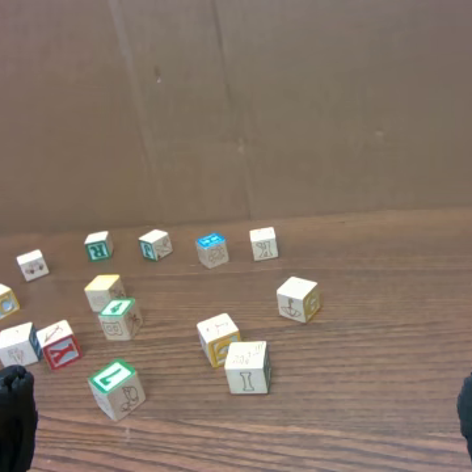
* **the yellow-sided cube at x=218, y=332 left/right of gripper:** left
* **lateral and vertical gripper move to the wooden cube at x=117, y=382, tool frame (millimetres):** left 110, down 171
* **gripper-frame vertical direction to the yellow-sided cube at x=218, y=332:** down
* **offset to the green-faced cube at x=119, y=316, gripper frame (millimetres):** left 137, down 175, forward 273
